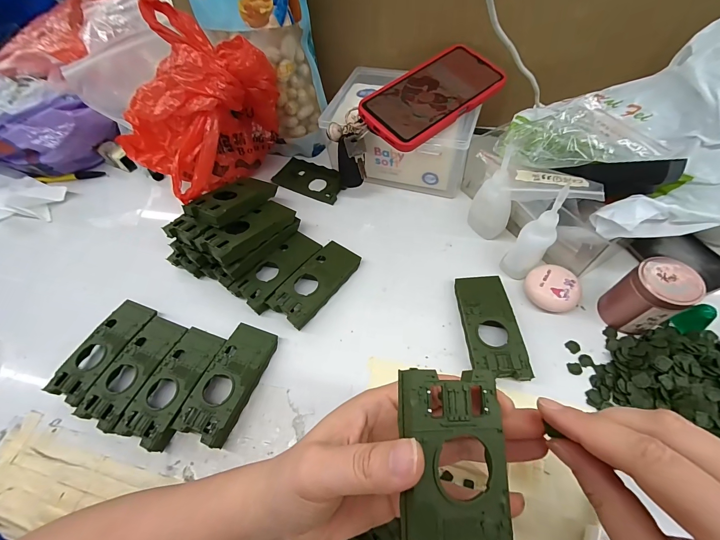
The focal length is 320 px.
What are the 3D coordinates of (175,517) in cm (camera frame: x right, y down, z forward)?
(-10.8, 14.5, 18.7)

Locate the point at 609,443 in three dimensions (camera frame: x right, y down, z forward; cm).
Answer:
(10.4, 7.2, 13.3)

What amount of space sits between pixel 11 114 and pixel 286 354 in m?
0.491

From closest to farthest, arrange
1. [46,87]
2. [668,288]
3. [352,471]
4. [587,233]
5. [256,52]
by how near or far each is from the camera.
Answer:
1. [352,471]
2. [668,288]
3. [587,233]
4. [256,52]
5. [46,87]

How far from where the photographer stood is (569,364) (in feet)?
0.941

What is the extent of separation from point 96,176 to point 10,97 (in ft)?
0.415

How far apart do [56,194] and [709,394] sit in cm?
78.1

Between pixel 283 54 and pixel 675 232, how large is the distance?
1.408 feet

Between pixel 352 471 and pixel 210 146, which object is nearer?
pixel 352 471

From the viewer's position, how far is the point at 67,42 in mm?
464

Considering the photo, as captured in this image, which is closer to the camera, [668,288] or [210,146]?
[668,288]

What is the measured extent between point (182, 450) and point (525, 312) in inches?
13.56

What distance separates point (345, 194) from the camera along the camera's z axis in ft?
1.418

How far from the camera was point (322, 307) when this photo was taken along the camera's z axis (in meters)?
0.338

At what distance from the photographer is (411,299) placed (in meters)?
0.338

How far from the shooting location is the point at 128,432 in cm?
27.6

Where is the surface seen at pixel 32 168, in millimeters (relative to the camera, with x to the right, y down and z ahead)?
(-489, -152, 476)

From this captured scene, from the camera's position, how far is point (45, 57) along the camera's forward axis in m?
0.456

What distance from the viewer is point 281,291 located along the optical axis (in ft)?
1.103

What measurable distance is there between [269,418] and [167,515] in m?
0.104

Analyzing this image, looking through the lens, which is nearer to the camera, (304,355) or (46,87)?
(304,355)

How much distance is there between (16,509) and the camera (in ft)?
0.877

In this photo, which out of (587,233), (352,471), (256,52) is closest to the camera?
(352,471)
